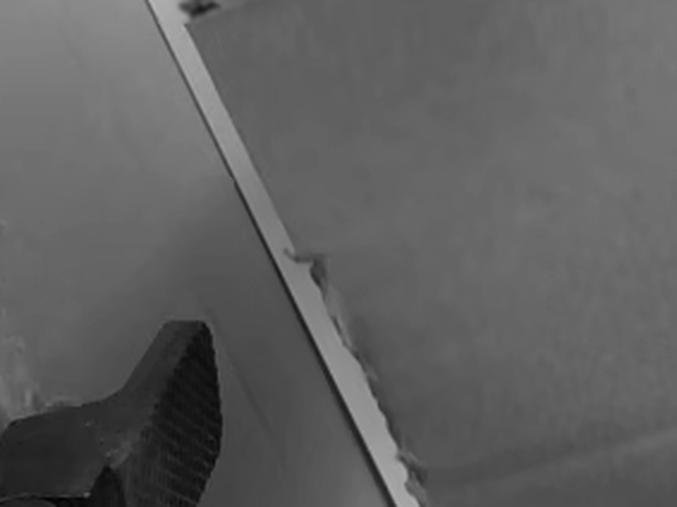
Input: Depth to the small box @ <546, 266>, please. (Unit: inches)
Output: approx. 4.4 in
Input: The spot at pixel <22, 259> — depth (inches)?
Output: approx. 8.1 in
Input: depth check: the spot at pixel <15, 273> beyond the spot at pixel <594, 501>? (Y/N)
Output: Y
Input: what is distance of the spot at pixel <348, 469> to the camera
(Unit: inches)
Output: approx. 15.0 in
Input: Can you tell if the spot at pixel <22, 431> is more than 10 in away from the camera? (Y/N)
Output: N
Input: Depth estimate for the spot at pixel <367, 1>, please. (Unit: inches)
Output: approx. 4.1 in
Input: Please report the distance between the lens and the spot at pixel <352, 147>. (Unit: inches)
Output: approx. 4.3 in
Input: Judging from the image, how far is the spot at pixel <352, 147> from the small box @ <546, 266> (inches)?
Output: approx. 1.0 in
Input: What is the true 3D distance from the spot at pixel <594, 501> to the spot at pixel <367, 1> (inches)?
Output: approx. 2.5 in
